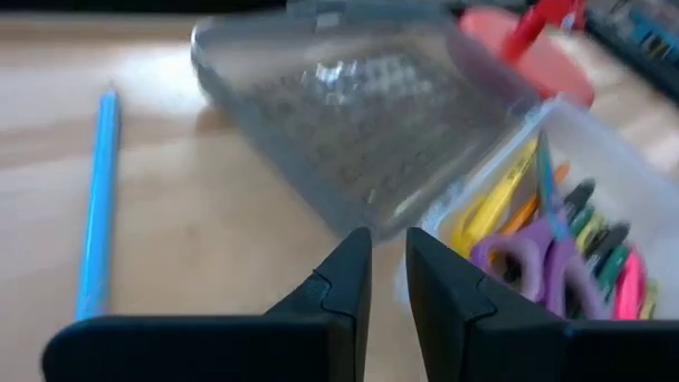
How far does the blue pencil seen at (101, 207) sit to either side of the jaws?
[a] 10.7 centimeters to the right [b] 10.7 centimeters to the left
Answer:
[b] 10.7 centimeters to the left
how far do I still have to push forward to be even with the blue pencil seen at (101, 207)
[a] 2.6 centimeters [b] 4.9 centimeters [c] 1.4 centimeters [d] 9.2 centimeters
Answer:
[a] 2.6 centimeters
